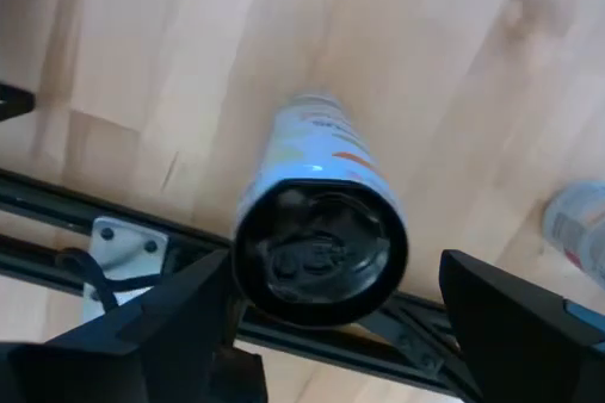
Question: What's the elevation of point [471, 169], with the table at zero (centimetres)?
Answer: 0.0

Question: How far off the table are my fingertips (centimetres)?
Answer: 16.9

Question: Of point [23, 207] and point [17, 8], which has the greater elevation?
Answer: point [23, 207]

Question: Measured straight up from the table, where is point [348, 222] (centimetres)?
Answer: 16.3

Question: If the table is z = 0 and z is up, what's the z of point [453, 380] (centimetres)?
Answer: 7.3

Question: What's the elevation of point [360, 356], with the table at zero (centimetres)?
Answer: 2.0

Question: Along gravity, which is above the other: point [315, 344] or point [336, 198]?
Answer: point [336, 198]

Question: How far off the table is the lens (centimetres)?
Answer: 26.2

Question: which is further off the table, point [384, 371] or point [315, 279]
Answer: point [315, 279]

